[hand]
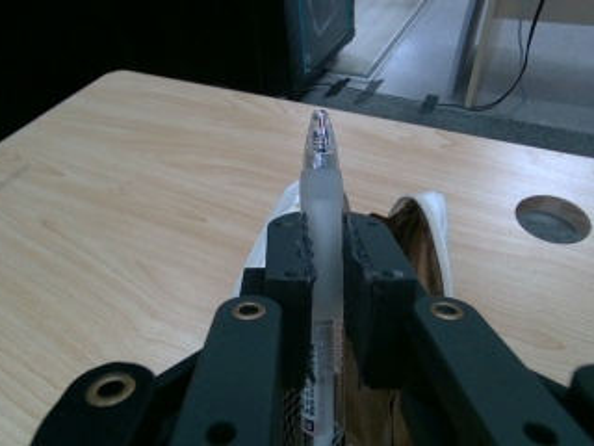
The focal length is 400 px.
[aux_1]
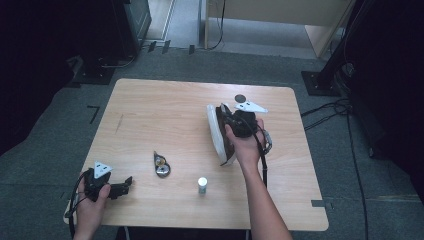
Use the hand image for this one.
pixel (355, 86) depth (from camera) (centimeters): 167
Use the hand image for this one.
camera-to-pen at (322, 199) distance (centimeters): 11
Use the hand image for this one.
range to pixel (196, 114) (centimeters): 45
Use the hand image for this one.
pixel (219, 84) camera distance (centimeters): 139
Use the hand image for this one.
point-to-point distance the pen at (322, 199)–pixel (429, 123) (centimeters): 146
